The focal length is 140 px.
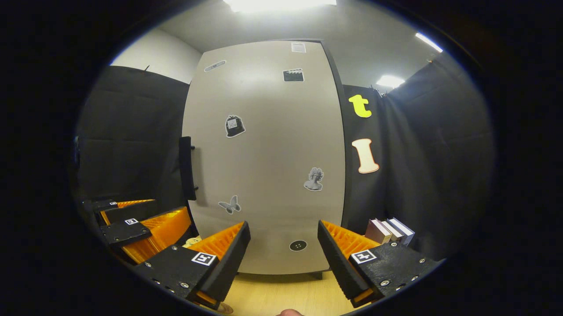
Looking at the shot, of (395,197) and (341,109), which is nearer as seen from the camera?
(341,109)

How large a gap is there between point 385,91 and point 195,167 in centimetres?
168.1

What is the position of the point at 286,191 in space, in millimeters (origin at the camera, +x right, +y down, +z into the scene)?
(9, 68, 272)

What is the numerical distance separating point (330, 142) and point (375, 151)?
2.735 feet

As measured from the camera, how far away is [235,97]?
0.902 ft

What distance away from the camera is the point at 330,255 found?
8.9cm

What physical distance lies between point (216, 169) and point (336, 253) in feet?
0.902

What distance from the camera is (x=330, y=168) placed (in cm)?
27.0

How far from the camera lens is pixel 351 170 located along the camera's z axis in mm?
270

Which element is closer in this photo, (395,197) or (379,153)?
(395,197)

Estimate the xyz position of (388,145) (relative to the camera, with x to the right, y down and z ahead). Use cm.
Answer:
(81.5, -13.7, 83.2)

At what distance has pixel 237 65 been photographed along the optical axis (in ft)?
0.908

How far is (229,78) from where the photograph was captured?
0.277m

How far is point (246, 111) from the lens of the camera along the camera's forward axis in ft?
0.899

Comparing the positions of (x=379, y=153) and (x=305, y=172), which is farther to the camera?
(x=379, y=153)

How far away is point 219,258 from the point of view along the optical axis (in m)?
0.071

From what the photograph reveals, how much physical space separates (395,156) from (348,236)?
1.010 meters
